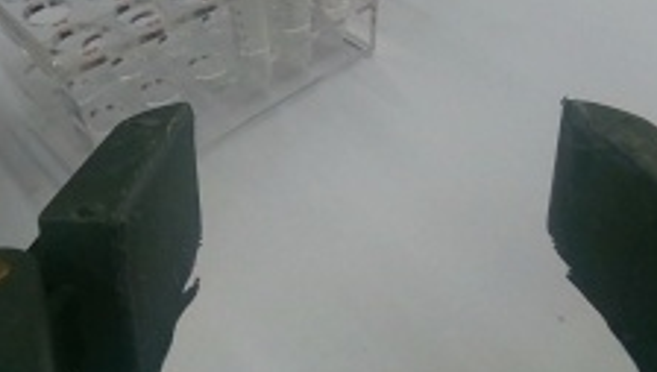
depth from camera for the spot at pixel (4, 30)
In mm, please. 236 mm
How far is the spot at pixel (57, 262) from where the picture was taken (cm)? 7.2 cm
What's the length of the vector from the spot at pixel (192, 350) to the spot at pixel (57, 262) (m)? 0.153 m
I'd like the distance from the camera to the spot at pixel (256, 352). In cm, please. 21.6 cm
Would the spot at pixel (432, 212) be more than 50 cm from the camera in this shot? no
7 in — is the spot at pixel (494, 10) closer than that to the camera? no
